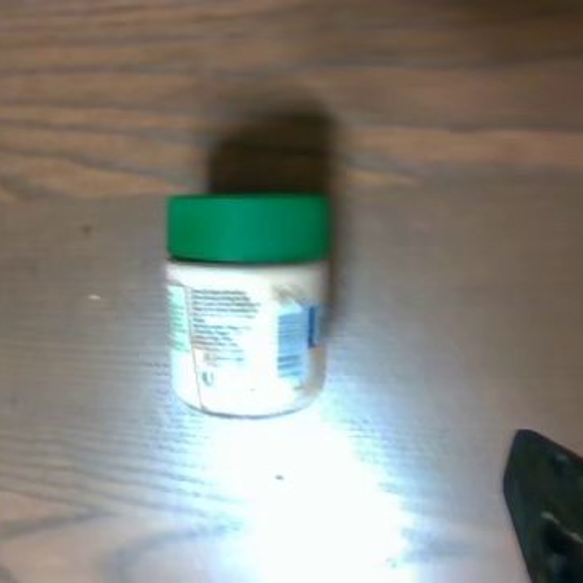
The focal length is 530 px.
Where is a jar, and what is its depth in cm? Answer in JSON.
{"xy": [248, 240], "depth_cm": 18.5}
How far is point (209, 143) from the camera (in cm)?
24.7
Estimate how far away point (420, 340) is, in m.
0.24
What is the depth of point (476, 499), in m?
0.25
